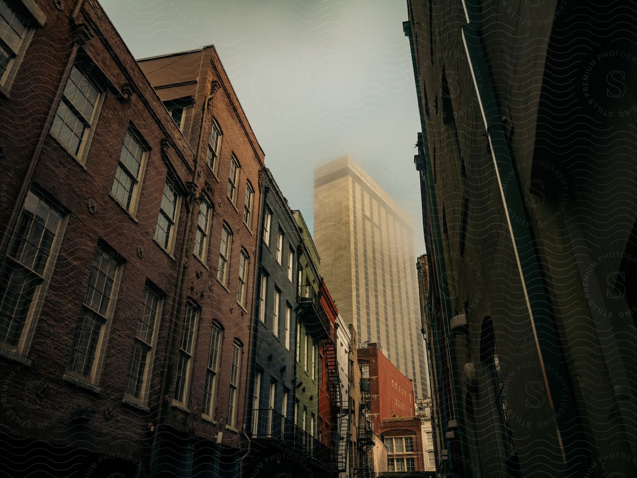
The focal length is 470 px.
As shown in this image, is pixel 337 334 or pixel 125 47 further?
pixel 337 334

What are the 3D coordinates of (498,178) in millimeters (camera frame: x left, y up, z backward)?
(-1656, 557, -4258)

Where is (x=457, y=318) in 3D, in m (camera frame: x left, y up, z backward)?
(-2.53, -1.44, -8.40)

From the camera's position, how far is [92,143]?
351 inches

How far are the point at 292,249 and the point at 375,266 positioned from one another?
169 feet

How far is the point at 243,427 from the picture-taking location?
1432cm

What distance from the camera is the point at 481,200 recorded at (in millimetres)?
6289

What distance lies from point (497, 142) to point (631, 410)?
2.51 m

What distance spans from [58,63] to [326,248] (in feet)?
209

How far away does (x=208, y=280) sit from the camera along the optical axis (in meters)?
13.2

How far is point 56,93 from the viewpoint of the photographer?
7829 millimetres

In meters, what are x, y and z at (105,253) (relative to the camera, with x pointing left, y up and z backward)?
(4.19, -0.29, -9.19)

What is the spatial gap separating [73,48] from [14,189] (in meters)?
3.08

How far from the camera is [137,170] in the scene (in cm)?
1076

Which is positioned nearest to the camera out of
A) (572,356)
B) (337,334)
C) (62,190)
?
(572,356)

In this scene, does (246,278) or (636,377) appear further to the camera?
(246,278)

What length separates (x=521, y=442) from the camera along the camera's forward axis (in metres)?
4.90

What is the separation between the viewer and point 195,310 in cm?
1245

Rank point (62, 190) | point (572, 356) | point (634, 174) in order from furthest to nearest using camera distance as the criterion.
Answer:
point (62, 190) > point (572, 356) > point (634, 174)

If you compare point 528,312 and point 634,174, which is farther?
point 528,312

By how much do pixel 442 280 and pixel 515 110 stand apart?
998 cm

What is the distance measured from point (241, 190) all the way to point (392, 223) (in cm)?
4612

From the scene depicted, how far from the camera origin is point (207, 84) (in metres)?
14.5
